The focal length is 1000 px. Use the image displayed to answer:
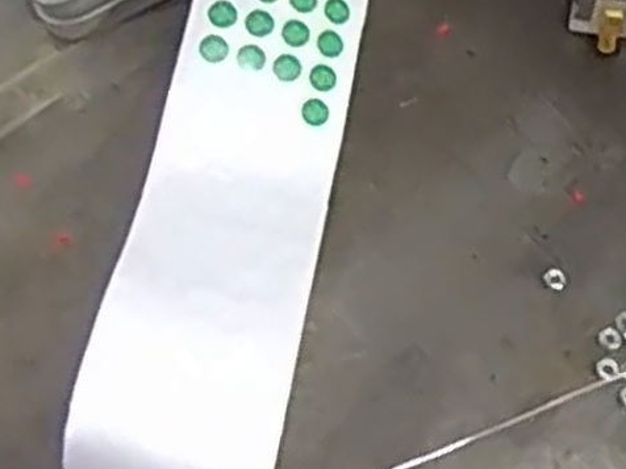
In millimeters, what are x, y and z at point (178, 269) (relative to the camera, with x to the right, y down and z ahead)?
(-42, 11, 320)

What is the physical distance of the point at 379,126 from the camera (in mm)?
358

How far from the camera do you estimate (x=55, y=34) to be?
0.39m

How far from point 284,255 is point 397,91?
80 millimetres

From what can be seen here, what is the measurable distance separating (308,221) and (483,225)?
6.0 cm

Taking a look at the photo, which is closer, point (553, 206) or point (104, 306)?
point (104, 306)

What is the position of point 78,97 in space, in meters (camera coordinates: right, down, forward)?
(-0.085, -0.050, 0.372)

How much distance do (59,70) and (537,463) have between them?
222 mm

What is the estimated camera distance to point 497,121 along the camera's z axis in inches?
14.17

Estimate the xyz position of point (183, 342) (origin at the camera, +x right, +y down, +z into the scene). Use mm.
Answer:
(-39, 33, 311)

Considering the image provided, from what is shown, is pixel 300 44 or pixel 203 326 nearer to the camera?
pixel 203 326

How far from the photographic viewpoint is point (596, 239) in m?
0.34

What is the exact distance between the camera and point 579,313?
1.062 feet

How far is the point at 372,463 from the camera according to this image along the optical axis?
0.31 meters

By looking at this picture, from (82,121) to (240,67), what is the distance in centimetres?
6.4

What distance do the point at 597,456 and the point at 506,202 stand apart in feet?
0.30

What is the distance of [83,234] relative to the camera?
1.141ft

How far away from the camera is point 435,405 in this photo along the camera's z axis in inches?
12.26

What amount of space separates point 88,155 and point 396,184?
11.1 cm

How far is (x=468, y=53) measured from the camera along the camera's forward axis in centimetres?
37.4

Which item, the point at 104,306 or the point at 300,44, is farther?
the point at 300,44
